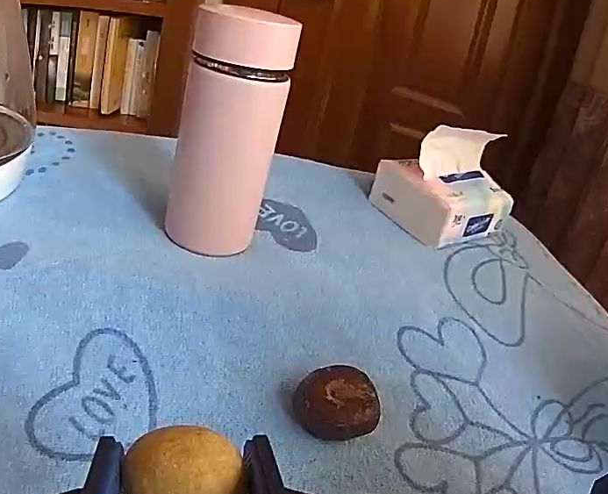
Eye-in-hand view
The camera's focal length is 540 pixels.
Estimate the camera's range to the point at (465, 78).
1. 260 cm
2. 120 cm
2.
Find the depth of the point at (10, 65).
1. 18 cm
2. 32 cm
2.
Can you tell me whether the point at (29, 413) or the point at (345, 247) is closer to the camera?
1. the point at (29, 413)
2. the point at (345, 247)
1.
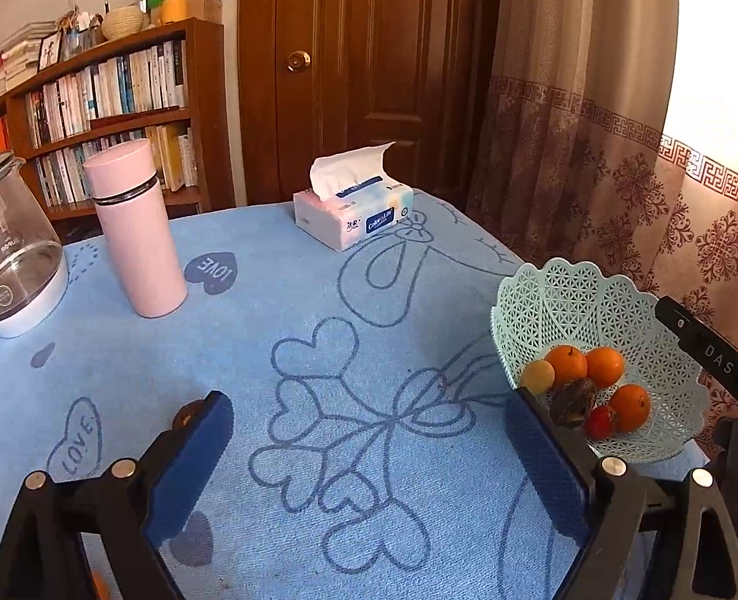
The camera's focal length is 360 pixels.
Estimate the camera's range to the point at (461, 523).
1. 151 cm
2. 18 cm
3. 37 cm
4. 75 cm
2.
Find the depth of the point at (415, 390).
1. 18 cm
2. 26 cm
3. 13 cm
2.
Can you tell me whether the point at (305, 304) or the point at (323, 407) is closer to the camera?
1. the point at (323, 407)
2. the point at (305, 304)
1.
